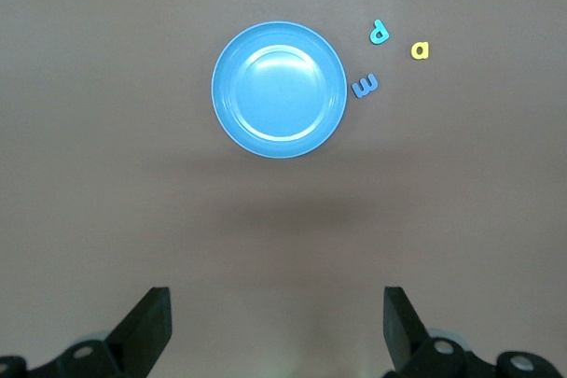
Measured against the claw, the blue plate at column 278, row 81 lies left.
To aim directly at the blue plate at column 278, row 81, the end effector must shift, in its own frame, up.
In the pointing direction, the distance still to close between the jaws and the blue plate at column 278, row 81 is 39.4cm.
